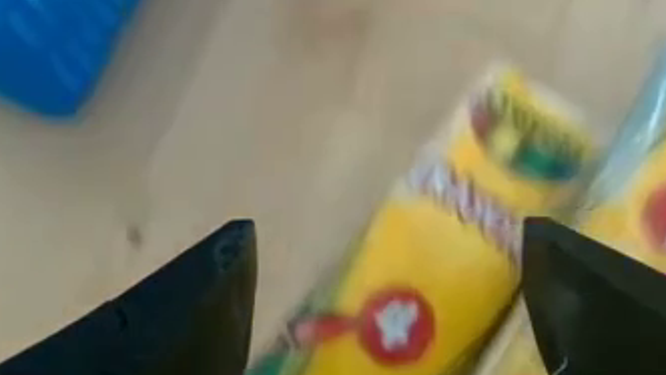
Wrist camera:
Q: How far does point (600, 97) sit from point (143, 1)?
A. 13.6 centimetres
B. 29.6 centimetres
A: A
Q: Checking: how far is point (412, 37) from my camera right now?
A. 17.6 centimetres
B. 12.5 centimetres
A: A
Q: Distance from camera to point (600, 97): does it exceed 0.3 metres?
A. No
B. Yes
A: A
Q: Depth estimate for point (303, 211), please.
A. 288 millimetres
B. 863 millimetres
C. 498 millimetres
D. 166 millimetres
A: D
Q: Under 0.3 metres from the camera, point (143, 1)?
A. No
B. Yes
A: B
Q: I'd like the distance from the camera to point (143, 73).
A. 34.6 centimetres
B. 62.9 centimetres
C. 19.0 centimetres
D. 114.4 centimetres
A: C
